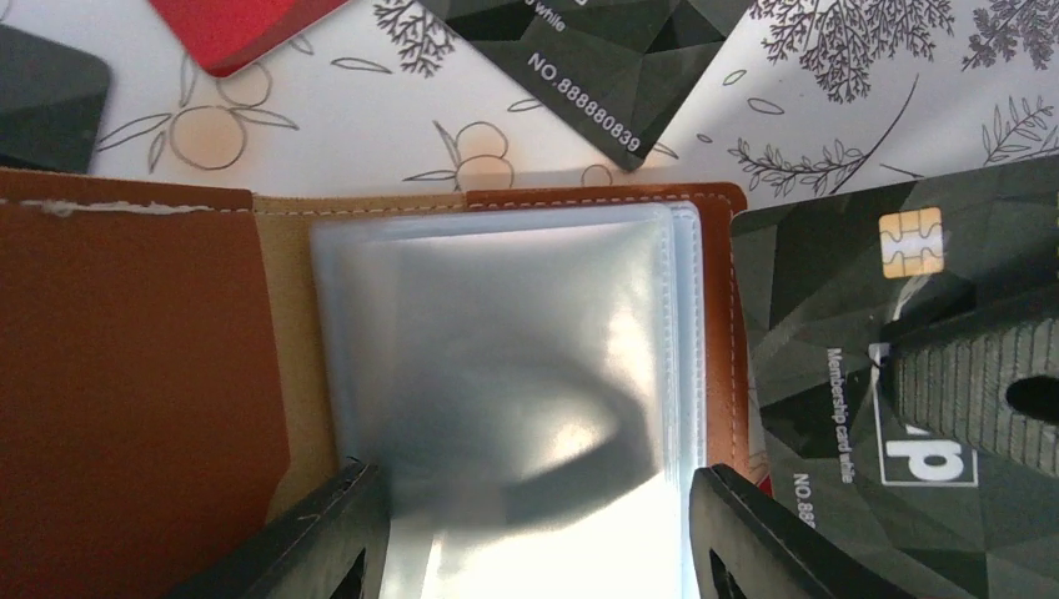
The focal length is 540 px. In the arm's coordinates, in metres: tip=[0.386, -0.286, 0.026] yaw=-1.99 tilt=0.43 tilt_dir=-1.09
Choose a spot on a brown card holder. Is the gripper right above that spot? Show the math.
Brown card holder: at (166, 442)
Spot straight below the gripper: (529, 473)
Offset right in the picture ≈ -0.059 m
Offset up in the picture ≈ 0.015 m
Picture right, in the arm's axes = (cos(yaw), sin(yaw)) = (cos(-1.99), sin(-1.99)) = (-0.407, -0.913)
Picture up, in the arm's axes = (-sin(yaw), cos(yaw)) = (0.913, -0.407)
Move = offset right × picture right + offset up × picture up = -0.059 × (-0.407, -0.913) + 0.015 × (0.913, -0.407) = (0.038, 0.048) m
New position = tip + move = (0.386, -0.286) + (0.038, 0.048) = (0.424, -0.238) m
Length of the move = √(0.038² + 0.048²) = 0.061 m
Lined up (within 0.02 m)? 0.061 ≥ 0.02, so no
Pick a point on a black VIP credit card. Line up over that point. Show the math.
Black VIP credit card: at (608, 56)
Spot straight below the gripper: (529, 473)
Offset right in the picture ≈ 0.018 m
Offset up in the picture ≈ 0.080 m
Picture right, in the arm's axes = (cos(yaw), sin(yaw)) = (cos(-1.99), sin(-1.99)) = (-0.407, -0.913)
Picture up, in the arm's axes = (-sin(yaw), cos(yaw)) = (0.913, -0.407)
Move = offset right × picture right + offset up × picture up = 0.018 × (-0.407, -0.913) + 0.080 × (0.913, -0.407) = (0.066, -0.049) m
New position = tip + move = (0.386, -0.286) + (0.066, -0.049) = (0.452, -0.335) m
Length of the move = √(0.066² + (-0.049)²) = 0.082 m
Lined up before the move (within 0.02 m)? 0.082 ≥ 0.02, so no
